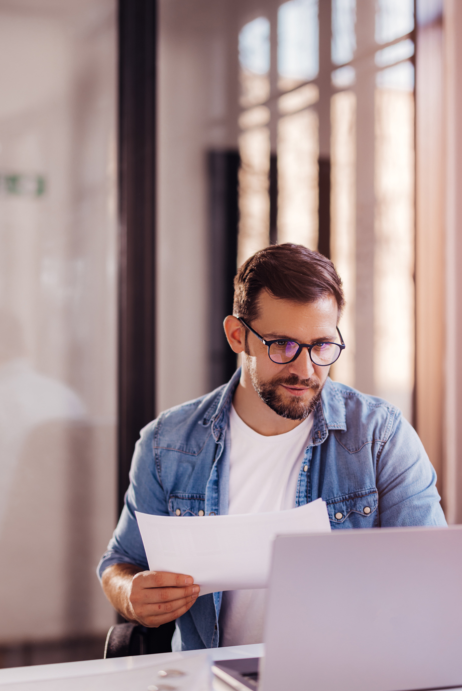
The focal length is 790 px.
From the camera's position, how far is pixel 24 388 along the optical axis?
266 cm

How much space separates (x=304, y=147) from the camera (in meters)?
2.99

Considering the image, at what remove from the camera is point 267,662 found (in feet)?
3.45

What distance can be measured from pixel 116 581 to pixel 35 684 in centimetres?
51

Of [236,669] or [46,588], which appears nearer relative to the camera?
[236,669]

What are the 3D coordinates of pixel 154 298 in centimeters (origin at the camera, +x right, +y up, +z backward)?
(-27, 17, -282)

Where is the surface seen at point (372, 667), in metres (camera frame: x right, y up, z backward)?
(0.19, -0.44, -1.10)

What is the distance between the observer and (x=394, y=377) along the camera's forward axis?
3.12m

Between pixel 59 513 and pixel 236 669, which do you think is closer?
pixel 236 669

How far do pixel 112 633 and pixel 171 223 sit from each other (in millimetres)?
1670

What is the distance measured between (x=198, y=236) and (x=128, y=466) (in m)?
0.86

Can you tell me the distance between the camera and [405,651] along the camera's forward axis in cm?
110

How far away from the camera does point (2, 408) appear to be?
263 centimetres

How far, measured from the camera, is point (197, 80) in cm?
286

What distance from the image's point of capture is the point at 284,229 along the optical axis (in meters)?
2.94

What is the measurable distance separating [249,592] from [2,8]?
2086 millimetres

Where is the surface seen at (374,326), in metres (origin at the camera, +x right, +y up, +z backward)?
(0.56, 0.07, -3.08)

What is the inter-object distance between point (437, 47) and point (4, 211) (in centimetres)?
178

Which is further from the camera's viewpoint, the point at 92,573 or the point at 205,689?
the point at 92,573

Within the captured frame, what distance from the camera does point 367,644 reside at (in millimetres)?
1072

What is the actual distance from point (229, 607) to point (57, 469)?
1240 mm
